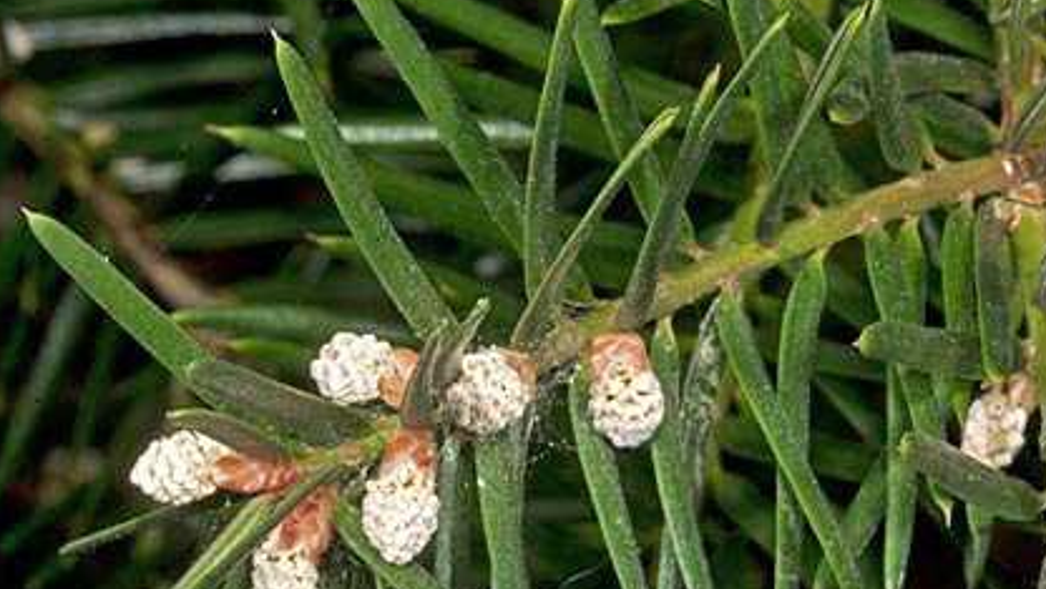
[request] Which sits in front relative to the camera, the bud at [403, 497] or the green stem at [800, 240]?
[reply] the bud
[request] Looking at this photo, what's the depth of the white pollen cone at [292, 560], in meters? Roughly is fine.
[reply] 0.23m
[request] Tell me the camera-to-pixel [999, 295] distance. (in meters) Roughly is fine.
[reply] 0.26m
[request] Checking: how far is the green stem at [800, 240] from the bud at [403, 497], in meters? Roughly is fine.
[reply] 0.05m
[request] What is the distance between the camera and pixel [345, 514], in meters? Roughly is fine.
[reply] 0.24m
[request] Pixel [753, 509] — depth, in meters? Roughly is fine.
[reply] 0.32m
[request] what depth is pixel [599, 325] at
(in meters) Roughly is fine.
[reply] 0.25m
